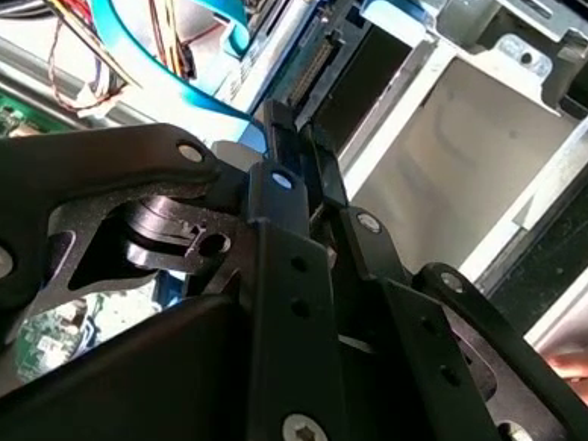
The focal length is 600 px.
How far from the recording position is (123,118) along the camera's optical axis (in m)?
0.303

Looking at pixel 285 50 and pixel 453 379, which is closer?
pixel 453 379

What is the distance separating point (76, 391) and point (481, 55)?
133 millimetres

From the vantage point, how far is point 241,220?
0.110 metres

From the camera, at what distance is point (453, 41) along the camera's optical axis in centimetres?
15.7

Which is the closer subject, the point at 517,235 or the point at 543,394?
the point at 543,394

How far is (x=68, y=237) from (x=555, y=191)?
127 millimetres

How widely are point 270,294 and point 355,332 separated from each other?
2.4 cm

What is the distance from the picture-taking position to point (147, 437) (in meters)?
0.066

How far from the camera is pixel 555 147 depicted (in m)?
0.164

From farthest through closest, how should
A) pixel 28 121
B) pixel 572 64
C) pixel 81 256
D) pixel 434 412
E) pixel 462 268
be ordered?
pixel 28 121
pixel 462 268
pixel 572 64
pixel 81 256
pixel 434 412

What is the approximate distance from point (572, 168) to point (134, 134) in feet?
0.378

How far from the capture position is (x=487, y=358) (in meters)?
0.112

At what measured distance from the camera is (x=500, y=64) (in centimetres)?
16.0

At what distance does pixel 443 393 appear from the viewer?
0.271 feet

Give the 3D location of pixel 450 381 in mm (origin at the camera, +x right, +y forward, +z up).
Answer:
(22, 87, -23)

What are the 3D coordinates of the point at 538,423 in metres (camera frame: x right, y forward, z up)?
(0.040, 0.104, -0.034)

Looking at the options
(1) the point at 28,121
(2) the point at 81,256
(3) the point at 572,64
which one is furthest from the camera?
(1) the point at 28,121

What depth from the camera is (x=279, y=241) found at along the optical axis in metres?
0.096

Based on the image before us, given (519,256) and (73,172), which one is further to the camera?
(519,256)

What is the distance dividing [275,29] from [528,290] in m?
0.101

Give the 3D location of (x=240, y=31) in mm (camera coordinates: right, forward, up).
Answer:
(-18, 191, 61)

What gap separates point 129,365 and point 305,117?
0.105 meters
